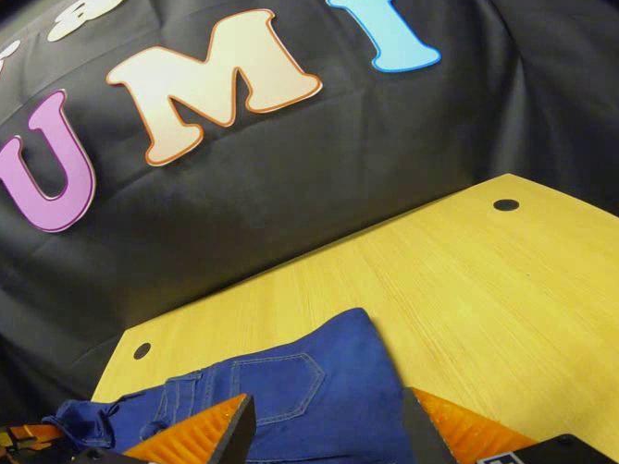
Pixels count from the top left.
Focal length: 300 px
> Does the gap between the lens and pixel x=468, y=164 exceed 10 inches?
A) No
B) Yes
B
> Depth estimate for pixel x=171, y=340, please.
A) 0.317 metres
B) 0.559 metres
B
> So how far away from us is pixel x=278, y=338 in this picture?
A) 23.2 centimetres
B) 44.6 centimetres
B
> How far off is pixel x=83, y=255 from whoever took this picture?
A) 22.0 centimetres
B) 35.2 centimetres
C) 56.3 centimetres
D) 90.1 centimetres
C
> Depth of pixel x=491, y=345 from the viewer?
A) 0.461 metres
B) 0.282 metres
B
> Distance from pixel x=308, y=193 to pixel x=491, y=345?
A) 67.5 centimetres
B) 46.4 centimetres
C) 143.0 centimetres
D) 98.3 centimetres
B
